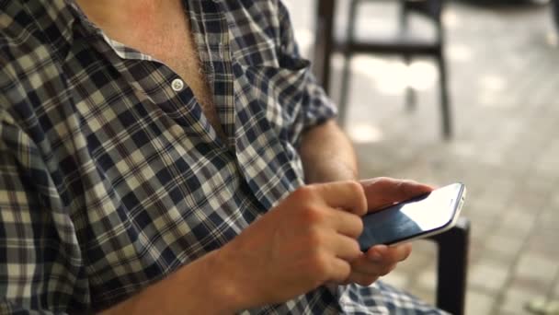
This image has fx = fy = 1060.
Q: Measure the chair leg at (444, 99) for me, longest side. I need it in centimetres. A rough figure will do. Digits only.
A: 40
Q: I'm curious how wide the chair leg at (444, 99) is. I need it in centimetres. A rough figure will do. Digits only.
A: 4
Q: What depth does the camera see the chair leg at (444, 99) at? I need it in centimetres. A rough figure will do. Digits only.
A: 483
